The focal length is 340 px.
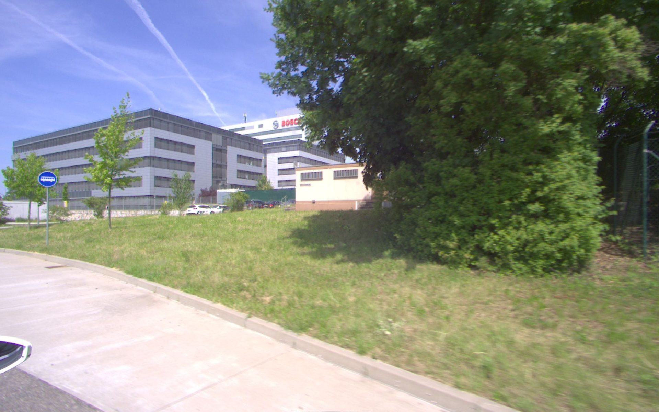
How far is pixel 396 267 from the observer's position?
6.59 meters

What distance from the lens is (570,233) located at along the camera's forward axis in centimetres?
558

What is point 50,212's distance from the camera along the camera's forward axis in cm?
4571

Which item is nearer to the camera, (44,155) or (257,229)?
(257,229)

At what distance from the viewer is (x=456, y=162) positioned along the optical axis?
6782 millimetres

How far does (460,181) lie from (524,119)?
4.68ft

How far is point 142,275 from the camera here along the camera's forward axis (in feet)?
23.8

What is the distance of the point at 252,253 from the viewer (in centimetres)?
832

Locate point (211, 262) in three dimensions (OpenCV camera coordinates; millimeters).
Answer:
(-2688, 1084, 7643)

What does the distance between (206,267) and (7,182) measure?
22018mm

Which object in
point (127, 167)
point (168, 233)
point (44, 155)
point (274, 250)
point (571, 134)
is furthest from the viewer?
point (44, 155)

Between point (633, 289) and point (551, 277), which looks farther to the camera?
point (551, 277)

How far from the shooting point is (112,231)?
15.2 metres

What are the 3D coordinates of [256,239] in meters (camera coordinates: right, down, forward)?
(-2.32, 0.82, 10.66)

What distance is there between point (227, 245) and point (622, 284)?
349 inches

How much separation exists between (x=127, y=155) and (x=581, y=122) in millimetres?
18932

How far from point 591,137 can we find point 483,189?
2.15 m

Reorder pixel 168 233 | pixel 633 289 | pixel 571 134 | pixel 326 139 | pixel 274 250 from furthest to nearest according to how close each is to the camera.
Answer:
pixel 168 233
pixel 326 139
pixel 274 250
pixel 571 134
pixel 633 289

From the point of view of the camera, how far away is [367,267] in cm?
670

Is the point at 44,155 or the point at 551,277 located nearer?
the point at 551,277

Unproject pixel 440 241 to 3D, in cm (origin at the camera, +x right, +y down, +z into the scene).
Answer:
(218, 56, 666)

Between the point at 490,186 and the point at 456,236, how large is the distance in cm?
108

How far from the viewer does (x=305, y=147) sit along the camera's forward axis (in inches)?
454
